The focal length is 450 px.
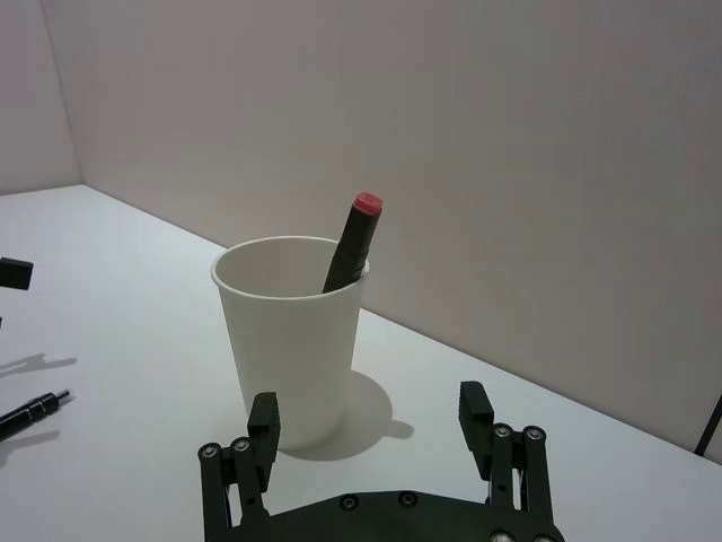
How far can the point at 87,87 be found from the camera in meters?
0.684

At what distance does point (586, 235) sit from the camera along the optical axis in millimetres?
268

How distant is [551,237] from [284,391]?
0.621 ft

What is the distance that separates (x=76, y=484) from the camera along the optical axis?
24.4 cm

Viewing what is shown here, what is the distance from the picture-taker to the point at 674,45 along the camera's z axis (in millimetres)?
211

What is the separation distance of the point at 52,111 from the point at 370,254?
68.2 centimetres

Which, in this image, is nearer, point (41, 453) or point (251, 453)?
point (251, 453)

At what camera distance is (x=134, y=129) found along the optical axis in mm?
624

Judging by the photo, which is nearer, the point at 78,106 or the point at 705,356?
the point at 705,356

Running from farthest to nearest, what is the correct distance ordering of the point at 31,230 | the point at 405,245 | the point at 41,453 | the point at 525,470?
the point at 31,230 → the point at 405,245 → the point at 41,453 → the point at 525,470

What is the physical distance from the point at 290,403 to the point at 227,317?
61 mm

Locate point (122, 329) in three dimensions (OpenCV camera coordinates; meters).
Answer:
(-0.205, 0.050, 0.384)

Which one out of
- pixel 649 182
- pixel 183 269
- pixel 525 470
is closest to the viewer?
pixel 525 470

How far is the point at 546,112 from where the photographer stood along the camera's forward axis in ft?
0.854

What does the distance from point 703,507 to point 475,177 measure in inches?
8.87

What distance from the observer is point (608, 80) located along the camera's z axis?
0.233 meters

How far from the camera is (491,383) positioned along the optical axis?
327mm

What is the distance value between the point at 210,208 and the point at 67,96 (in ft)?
1.367

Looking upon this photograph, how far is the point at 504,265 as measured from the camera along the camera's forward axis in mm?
312

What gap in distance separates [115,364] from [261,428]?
0.804ft

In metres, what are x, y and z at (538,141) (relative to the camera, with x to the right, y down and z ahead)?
(0.110, -0.079, 0.269)

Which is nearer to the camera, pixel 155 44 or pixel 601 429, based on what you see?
pixel 601 429

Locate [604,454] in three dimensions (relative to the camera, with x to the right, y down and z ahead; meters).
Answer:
(0.146, 0.109, 0.262)
